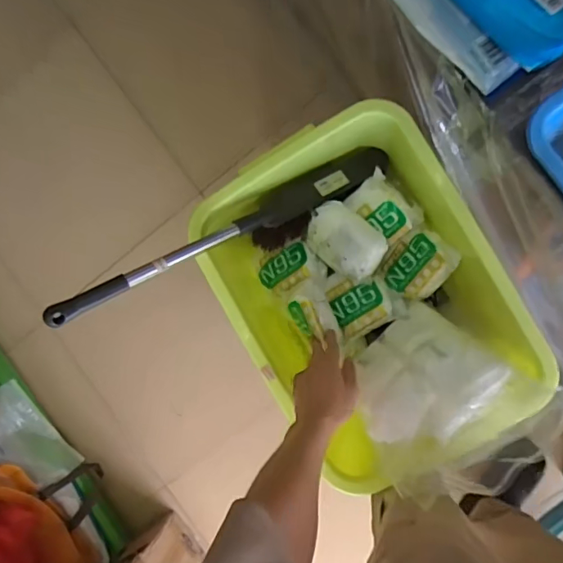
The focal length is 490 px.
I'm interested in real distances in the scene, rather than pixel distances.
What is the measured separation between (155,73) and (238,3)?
31.5 centimetres

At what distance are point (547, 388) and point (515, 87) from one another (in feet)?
1.308

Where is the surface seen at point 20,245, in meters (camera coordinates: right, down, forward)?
(-0.872, -0.119, 1.642)

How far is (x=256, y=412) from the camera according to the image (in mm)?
1498

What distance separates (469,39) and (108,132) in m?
1.594

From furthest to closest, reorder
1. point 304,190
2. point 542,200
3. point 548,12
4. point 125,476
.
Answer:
1. point 125,476
2. point 304,190
3. point 542,200
4. point 548,12

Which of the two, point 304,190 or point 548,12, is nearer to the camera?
point 548,12

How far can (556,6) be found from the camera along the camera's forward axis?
45.4cm

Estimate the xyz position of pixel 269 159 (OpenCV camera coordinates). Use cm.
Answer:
(-1.8, -18.2, 73.2)

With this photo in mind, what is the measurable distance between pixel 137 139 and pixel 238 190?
1267 millimetres

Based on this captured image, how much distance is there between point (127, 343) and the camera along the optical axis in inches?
59.59

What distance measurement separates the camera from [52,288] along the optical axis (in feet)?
5.316

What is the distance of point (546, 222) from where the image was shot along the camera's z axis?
1.922 feet

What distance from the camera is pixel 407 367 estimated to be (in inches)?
27.98

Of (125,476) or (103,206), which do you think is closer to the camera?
(125,476)

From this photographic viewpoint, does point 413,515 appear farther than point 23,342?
No

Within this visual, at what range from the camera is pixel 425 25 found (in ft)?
1.674

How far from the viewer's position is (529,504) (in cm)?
118.6

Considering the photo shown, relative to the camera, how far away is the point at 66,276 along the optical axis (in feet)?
5.392

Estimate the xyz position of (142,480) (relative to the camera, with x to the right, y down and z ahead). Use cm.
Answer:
(-42.0, 60.3, 149.2)

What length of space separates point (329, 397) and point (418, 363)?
0.496 feet

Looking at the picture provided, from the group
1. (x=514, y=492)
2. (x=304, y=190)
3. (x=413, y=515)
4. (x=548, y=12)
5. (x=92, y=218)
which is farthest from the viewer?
(x=92, y=218)

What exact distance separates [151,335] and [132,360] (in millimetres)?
97
